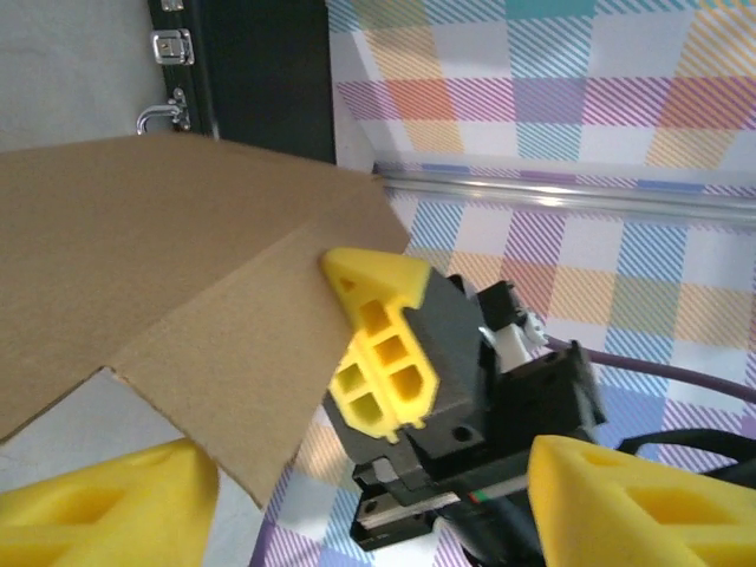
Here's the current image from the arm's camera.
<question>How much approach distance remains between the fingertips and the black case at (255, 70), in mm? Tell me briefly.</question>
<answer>Approx. 405 millimetres.</answer>
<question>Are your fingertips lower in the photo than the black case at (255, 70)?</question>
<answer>Yes.</answer>
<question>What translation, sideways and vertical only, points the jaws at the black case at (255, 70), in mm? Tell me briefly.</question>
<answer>That's 107 millimetres left and 64 millimetres up.</answer>
